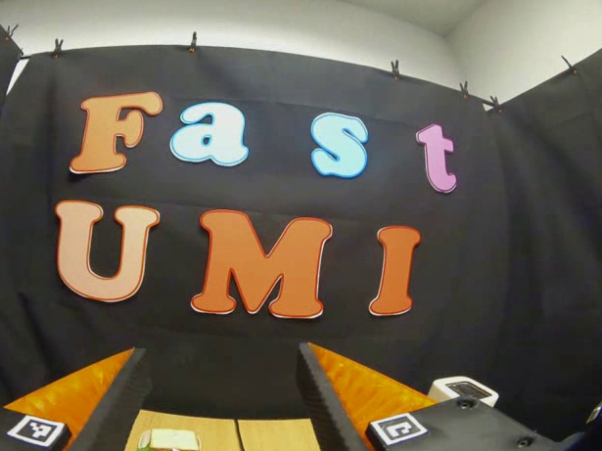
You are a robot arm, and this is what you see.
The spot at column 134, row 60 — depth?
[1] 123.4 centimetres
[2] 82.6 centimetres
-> [2]
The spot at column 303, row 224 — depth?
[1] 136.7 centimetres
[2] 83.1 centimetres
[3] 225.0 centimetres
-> [2]
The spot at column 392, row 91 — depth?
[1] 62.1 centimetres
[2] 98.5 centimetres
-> [2]
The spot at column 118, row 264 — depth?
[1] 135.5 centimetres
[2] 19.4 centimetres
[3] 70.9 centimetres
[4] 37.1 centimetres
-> [3]
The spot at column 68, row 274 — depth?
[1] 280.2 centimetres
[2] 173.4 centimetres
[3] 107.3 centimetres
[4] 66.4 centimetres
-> [4]
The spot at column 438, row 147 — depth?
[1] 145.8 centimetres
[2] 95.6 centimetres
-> [2]
